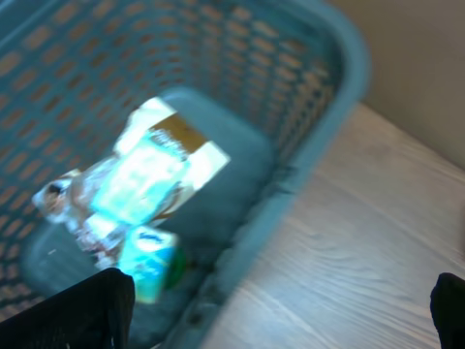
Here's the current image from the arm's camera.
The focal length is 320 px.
[request] how far is the basket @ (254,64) away from the gripper tips
A. 216 millimetres B. 332 millimetres
[reply] B. 332 millimetres
